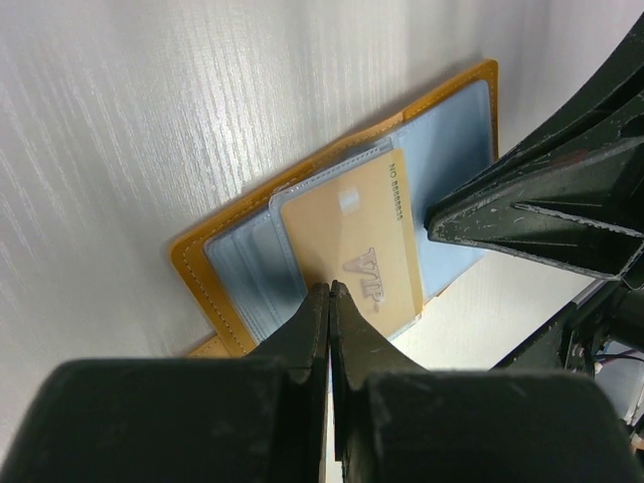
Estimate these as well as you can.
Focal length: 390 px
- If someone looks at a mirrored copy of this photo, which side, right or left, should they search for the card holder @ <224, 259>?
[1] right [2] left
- [1]
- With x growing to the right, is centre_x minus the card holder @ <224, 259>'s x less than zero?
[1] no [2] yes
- [1]
